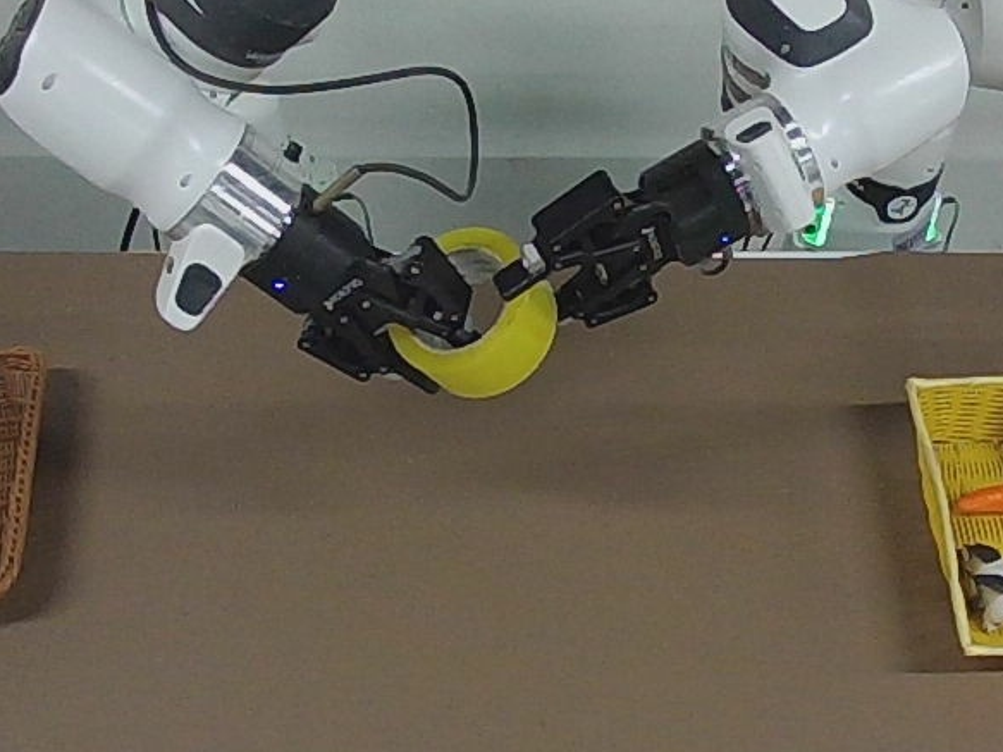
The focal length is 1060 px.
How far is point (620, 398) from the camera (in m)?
1.123
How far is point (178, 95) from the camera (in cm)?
61.2
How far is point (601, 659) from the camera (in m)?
0.943
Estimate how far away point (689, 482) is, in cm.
106.2
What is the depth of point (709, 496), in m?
1.052
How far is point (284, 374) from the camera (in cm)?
113.7
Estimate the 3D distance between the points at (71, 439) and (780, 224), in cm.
76.7
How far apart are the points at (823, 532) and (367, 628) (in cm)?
44.5
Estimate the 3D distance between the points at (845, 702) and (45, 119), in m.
0.754
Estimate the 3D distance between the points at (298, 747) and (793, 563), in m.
0.482
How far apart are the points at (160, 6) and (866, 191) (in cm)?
92.7
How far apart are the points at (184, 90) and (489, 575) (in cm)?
52.3
